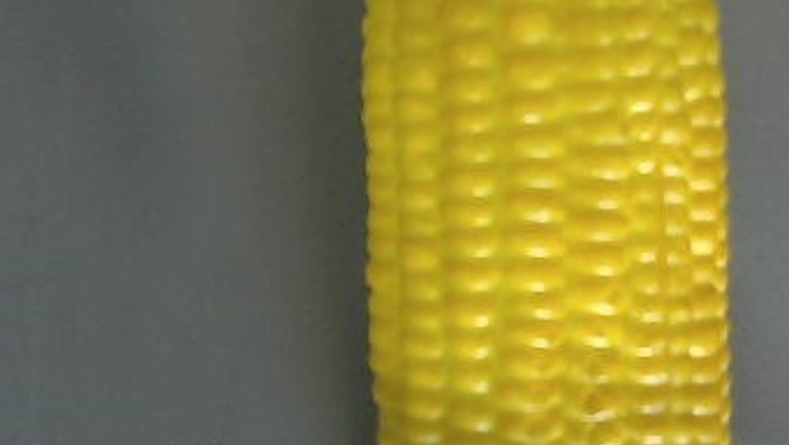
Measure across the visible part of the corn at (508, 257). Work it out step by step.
True span ≈ 4.8 cm
Edges: (370, 259), (724, 254)
Apparent span = √((724 - 370)² + (259 - 254)²) = 354 px
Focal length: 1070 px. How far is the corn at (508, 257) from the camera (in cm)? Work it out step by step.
Depth = focal length · true span / apparent span = 1070 · 4.8 / 354 = 14.5 cm
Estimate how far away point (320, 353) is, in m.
0.17
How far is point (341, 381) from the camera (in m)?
0.17
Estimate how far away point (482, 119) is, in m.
0.13
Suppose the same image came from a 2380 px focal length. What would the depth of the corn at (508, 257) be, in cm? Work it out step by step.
Depth = focal length · true span / apparent span = 2380 · 4.8 / 354 = 32.3 cm
